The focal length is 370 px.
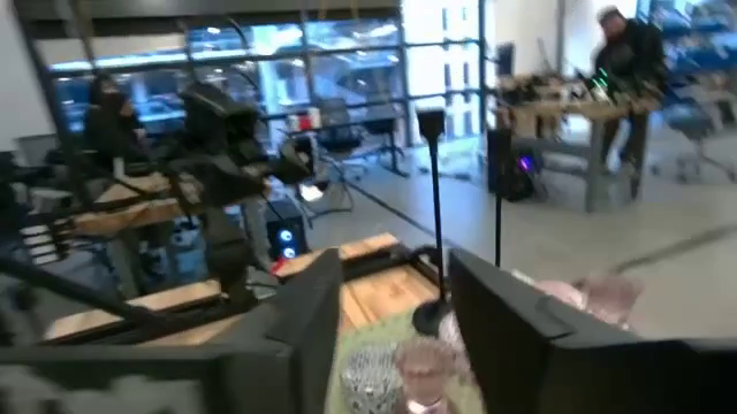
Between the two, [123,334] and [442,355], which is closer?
[442,355]

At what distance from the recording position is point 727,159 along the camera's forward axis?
11.809 feet

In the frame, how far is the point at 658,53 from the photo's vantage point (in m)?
3.011

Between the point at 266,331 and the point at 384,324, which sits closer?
the point at 266,331

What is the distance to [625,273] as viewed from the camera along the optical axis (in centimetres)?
219.8

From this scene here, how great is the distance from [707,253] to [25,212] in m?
3.647

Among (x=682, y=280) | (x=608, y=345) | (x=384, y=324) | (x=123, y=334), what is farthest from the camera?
(x=682, y=280)

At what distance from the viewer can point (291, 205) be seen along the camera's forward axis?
2.557 metres

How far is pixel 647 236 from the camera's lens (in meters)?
2.585

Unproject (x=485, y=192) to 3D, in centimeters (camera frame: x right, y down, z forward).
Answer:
(122.9, -12.8, 385.8)

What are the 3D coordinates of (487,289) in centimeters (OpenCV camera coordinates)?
(2.6, 1.8, 8.0)

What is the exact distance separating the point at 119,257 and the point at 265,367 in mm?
2045

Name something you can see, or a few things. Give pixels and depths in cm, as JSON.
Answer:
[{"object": "person", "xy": [628, 58], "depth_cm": 301.0}]

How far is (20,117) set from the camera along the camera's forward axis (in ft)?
9.820

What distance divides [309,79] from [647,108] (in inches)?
131.82

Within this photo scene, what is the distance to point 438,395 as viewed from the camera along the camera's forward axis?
0.246 m

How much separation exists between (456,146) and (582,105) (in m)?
1.845

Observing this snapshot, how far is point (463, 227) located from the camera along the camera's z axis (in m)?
3.098
